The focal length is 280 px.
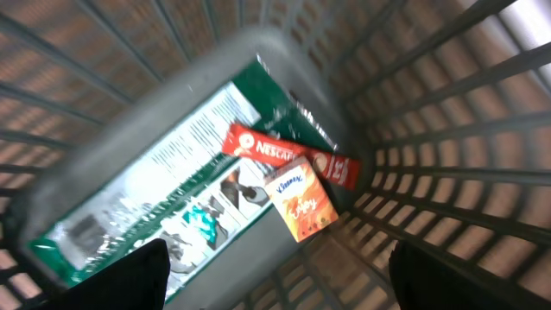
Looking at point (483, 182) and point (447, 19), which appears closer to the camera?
point (447, 19)

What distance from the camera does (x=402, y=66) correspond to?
20.9cm

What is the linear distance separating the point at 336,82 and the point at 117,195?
0.255 m

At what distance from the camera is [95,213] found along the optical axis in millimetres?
283

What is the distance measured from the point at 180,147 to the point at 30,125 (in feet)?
0.399

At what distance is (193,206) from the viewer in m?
0.295

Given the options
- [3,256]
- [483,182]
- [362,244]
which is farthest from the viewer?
[3,256]

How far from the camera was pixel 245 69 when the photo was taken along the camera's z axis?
0.313 m

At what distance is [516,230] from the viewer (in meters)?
0.154

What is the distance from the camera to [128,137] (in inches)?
11.60

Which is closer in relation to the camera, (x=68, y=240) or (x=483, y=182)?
(x=483, y=182)

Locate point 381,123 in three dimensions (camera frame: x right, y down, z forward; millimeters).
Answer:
(106, -31, 280)

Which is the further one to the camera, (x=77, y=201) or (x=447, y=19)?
(x=77, y=201)

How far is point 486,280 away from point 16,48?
0.282 metres

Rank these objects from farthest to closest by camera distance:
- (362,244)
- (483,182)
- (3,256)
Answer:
(3,256) > (362,244) > (483,182)

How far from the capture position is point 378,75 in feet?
0.778

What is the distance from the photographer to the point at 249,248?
0.305 metres

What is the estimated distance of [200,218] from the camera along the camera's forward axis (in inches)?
11.64

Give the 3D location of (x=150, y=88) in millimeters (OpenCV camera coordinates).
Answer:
(-126, -67, 283)

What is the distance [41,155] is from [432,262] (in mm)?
310

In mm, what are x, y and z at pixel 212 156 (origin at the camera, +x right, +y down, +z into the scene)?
(-68, 2, 300)

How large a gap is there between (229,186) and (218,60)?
0.451 feet

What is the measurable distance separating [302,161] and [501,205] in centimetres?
16.6
